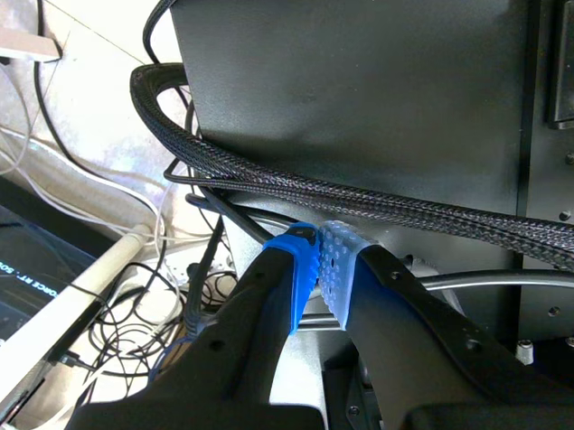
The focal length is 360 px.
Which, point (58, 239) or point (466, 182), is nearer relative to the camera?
point (466, 182)

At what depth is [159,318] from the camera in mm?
1120

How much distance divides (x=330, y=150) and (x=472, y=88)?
2.62 inches

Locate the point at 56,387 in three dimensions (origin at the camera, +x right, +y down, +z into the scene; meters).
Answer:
(-0.789, 0.591, 1.202)

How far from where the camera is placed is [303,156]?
0.167 m

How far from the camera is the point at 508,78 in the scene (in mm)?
151

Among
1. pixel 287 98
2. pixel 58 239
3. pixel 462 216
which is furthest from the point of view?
pixel 58 239

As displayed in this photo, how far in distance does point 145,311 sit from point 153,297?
59mm

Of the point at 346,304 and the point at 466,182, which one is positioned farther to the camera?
the point at 466,182

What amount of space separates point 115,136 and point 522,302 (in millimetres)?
959

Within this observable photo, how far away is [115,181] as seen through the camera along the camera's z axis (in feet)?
3.170

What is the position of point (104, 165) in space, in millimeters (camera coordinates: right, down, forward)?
(-487, -131, 950)

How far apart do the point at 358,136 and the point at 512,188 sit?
8.0cm

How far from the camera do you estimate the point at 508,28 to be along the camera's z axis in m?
0.143

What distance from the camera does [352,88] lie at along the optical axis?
154mm

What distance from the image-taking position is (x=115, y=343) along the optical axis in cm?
113.5

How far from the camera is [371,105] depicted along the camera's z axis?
157 mm

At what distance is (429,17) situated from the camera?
14.3cm

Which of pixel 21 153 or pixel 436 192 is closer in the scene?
pixel 436 192

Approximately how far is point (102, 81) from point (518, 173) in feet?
3.092

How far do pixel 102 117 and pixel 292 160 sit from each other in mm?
896

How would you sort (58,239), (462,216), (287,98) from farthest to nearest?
(58,239) → (287,98) → (462,216)

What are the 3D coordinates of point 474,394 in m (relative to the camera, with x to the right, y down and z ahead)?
(0.031, 0.030, 0.058)
